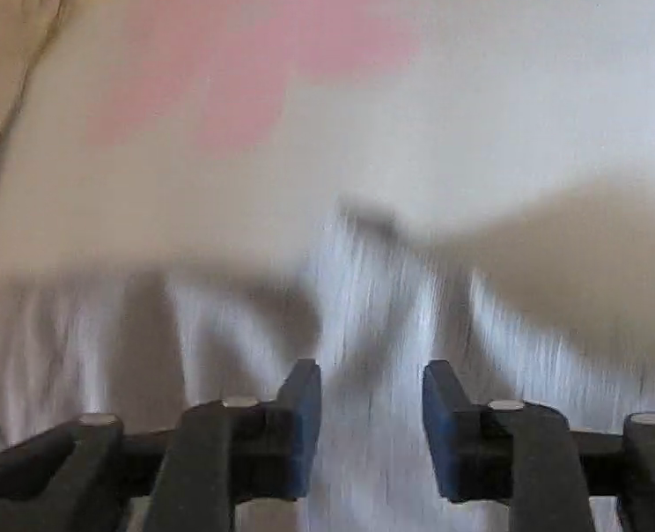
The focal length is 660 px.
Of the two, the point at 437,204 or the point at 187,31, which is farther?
the point at 187,31

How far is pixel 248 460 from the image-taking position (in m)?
0.10

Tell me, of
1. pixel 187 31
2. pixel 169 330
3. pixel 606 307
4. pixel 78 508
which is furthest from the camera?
pixel 187 31

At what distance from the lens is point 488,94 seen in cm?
25.0

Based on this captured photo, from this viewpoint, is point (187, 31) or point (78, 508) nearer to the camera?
point (78, 508)

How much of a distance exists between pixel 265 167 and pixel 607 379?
18.5 cm

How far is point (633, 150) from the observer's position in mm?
204

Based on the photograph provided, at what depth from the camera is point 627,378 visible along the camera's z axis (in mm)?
175

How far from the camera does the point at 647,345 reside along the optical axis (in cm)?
17.7

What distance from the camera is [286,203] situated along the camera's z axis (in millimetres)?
287

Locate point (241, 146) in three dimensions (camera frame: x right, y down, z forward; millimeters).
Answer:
(-43, -58, 320)

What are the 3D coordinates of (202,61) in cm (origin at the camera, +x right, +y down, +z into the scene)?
(-7.5, -11.9, 37.0)

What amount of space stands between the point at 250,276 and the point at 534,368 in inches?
5.18

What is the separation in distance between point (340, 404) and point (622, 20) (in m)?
0.18

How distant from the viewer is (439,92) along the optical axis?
0.27m

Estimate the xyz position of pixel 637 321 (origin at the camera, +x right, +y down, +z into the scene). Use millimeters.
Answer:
(92, 17, 182)

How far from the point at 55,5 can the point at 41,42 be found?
0.114ft

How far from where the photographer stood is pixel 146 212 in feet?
1.12

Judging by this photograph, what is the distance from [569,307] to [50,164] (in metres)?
0.36

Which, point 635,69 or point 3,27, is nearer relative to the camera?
point 635,69

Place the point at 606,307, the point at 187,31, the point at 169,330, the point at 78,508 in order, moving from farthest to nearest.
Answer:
1. the point at 187,31
2. the point at 169,330
3. the point at 606,307
4. the point at 78,508

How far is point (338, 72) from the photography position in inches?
11.92
